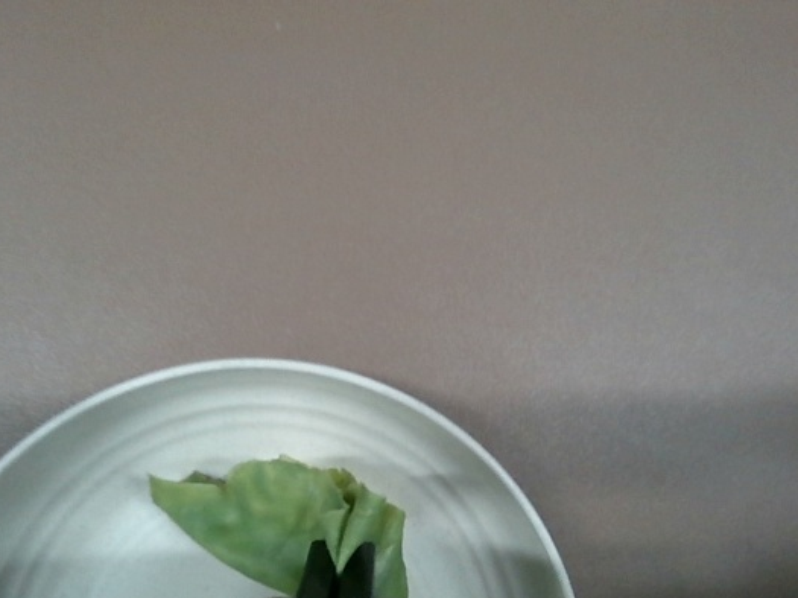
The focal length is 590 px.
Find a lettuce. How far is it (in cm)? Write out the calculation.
Pixel: (268, 518)
Endpoints: (171, 519), (403, 533)
Span in pixels = √((403 − 171)² + (533 − 519)²) = 232 px
Real span ≈ 6.9 cm
Depth = focal length × real span / span in pixels = 590 × 6.9 / 232 = 17.5 cm
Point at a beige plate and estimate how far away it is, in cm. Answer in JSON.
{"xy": [70, 518], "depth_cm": 17.7}
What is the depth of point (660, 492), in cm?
20.6
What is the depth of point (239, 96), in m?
0.201
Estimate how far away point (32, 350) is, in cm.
19.1
